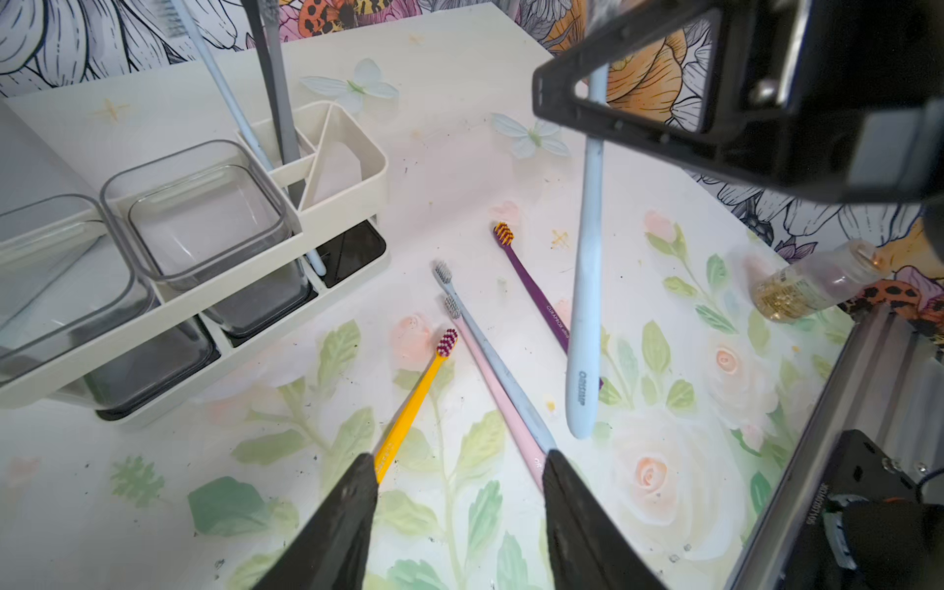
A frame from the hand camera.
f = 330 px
To be level with the toothbrush at (x=532, y=456), the gripper must still advance 0.114 m.
Measured against the claw, the toothbrush at (x=532, y=456) lies right.
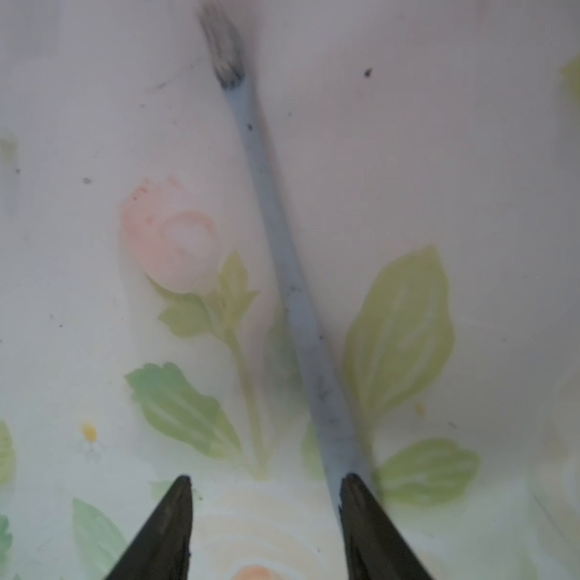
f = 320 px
To be level with the toothbrush at (x=327, y=393), the gripper must still advance 0.027 m.
Measured against the claw, the toothbrush at (x=327, y=393) lies right.
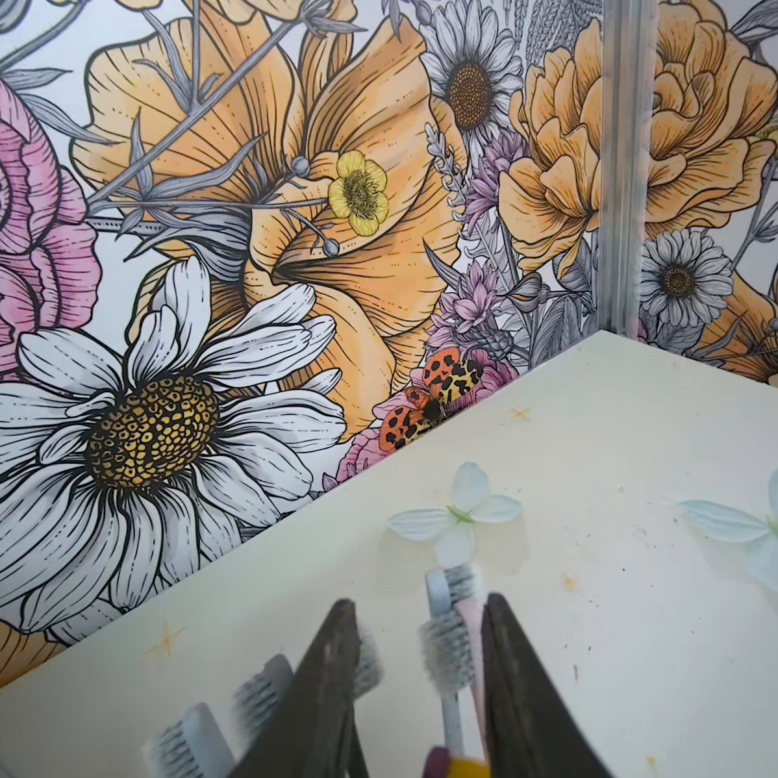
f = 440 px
Measured against the claw, the toothbrush at (x=187, y=753) lies left.
